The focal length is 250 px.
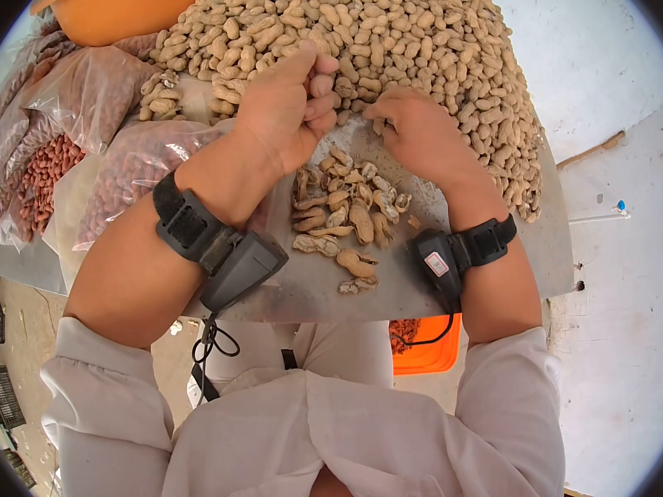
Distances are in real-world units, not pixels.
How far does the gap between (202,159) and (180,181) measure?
0.83 inches

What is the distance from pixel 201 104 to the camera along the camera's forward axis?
0.221 meters

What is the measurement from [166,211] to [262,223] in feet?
0.303

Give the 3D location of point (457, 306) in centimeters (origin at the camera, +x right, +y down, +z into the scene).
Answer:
(13.7, 6.3, 24.7)

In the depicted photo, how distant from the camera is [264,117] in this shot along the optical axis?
15.0 centimetres

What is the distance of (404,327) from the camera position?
97.1 cm

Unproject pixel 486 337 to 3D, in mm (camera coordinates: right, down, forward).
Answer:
(168, 97, 225)

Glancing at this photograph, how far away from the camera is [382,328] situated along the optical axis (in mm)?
518

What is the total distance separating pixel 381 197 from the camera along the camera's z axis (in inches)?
9.86

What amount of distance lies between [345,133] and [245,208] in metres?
0.165

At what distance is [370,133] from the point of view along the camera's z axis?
28.2 centimetres

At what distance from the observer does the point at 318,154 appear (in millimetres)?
262

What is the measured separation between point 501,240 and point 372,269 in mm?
124

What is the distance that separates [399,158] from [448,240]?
0.091 metres

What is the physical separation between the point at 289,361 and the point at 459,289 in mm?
427

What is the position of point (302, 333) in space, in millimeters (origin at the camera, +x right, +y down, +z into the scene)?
(-73, 216, 615)

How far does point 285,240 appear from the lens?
0.226 meters

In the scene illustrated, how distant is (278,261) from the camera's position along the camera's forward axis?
0.553 ft
